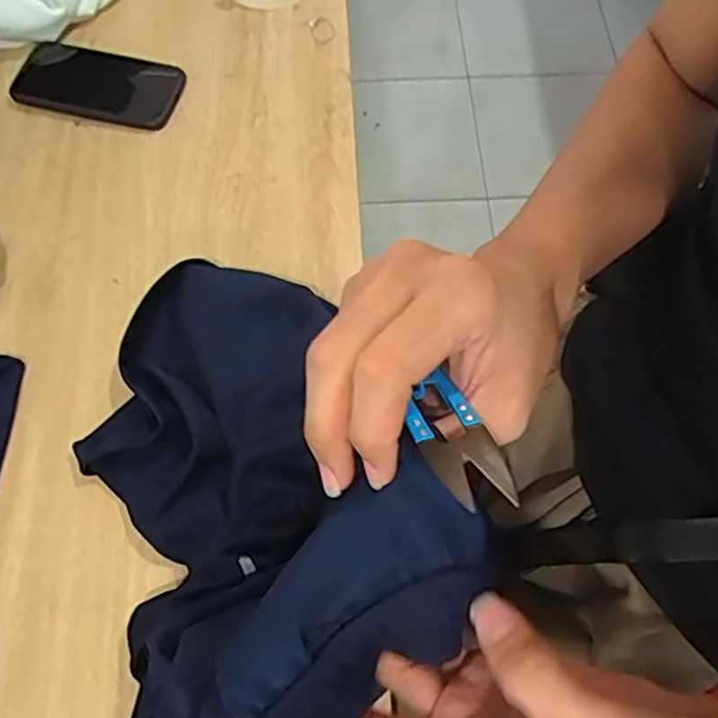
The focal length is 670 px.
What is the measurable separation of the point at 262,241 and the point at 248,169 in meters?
0.082

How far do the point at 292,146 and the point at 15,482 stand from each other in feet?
1.203

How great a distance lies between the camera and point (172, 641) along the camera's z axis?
349mm

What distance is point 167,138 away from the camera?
2.071ft

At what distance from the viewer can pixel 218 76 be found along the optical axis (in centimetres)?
66.8

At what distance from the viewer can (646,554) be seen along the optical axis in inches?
14.93

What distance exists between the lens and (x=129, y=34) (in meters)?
0.688

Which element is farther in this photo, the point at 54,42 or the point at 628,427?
the point at 54,42

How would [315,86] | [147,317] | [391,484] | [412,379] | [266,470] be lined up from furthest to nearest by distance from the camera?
1. [315,86]
2. [147,317]
3. [266,470]
4. [391,484]
5. [412,379]

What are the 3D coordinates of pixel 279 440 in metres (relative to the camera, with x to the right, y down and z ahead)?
(-0.054, 0.055, 0.455)

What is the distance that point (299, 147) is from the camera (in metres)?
0.624

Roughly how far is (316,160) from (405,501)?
1.416ft

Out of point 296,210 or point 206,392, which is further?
point 296,210

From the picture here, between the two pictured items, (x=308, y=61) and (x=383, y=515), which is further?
(x=308, y=61)

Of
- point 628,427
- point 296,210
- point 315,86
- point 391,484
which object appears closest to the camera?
point 391,484

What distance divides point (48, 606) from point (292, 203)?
368 millimetres

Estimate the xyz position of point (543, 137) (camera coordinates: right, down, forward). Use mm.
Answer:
(473, -565, 1740)

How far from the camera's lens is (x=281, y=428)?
0.460 meters

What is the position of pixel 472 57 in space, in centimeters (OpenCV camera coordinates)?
(31.1, -82.4, 187.5)

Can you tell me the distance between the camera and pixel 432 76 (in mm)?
1844

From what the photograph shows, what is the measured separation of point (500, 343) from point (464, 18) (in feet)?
6.426

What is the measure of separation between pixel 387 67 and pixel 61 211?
4.546 feet

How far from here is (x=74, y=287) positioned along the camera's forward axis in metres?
0.567
